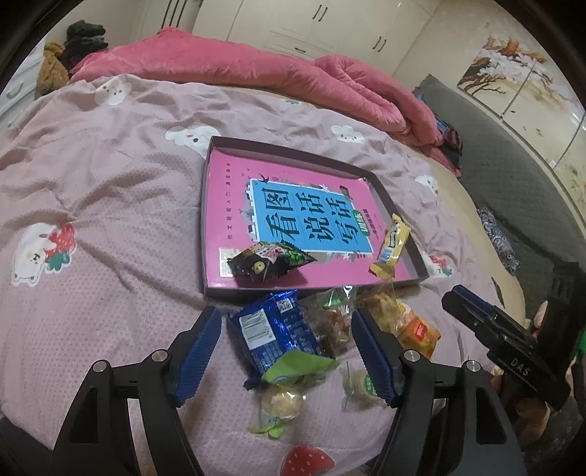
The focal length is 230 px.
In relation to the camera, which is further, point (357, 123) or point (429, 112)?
point (429, 112)

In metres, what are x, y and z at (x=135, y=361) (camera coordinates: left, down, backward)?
(0.119, 0.086, -0.130)

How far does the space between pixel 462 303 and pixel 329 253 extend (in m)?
0.166

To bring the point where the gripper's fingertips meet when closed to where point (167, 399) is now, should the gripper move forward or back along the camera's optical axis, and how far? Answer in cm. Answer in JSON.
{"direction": "back", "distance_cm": 7.9}

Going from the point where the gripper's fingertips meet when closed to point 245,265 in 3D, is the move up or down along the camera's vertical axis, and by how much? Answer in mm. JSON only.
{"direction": "up", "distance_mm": 22}

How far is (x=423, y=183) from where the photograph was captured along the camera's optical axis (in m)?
0.501

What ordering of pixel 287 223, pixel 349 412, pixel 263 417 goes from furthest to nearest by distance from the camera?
pixel 287 223, pixel 349 412, pixel 263 417

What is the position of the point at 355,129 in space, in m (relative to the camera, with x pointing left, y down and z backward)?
(-0.177, -0.324, -0.521)

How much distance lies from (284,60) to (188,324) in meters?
0.787

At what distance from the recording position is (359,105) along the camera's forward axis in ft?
2.244

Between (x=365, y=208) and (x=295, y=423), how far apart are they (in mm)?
330

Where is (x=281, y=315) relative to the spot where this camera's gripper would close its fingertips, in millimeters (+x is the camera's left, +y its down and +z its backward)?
(5, 14, -37)

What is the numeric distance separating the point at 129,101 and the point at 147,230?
1.111 ft

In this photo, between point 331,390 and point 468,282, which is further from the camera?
point 468,282

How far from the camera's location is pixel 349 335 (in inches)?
7.68

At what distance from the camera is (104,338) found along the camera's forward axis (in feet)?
0.416

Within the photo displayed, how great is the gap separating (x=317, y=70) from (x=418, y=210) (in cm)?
61.1

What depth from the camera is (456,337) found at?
0.929 ft

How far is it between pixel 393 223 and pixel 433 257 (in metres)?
0.171

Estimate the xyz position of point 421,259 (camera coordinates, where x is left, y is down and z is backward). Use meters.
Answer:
(-0.205, 0.014, -0.305)

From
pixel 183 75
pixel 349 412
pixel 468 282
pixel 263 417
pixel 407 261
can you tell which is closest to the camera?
pixel 263 417

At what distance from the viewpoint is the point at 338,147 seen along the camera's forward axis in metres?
0.430

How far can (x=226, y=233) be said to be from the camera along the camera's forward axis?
0.768ft

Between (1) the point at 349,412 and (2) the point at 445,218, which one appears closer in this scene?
(1) the point at 349,412

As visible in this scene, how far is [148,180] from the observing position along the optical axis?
22.5cm

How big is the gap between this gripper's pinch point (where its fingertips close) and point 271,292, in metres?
0.057

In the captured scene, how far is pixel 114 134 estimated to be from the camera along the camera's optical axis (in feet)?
0.748
